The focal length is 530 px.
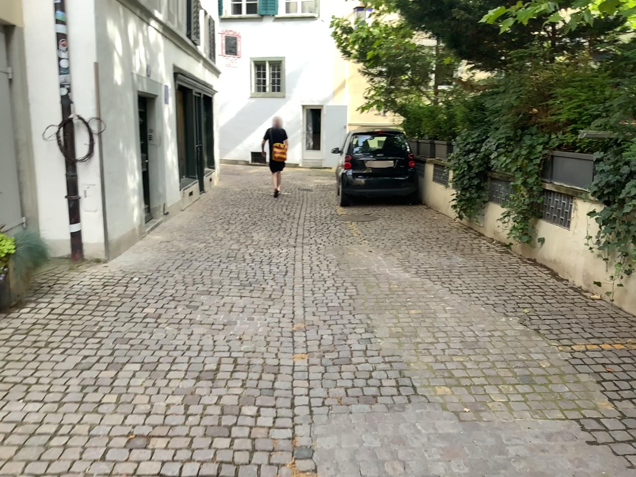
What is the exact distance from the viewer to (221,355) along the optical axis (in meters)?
3.51

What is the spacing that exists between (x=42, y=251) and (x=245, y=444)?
9.38ft

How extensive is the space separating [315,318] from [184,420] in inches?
66.7

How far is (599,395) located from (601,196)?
2052 mm

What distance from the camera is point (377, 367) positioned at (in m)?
3.36

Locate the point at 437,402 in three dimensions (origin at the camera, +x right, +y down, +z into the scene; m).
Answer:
(0.69, 0.90, 2.93)

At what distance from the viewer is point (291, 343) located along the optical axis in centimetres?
374

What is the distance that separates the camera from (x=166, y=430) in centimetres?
262

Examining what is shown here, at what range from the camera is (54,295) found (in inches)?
179

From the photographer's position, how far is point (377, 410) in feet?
9.37

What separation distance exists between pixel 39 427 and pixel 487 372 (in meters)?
2.50

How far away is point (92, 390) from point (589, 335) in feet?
11.0

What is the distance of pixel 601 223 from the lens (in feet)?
14.5

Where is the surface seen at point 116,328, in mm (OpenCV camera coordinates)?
(-1436, 654, 3900)

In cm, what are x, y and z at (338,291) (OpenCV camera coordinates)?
(23, 48, 497)

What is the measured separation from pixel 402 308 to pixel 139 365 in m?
2.17

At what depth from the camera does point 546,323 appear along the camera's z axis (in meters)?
4.10

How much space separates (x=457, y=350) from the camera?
3.60m
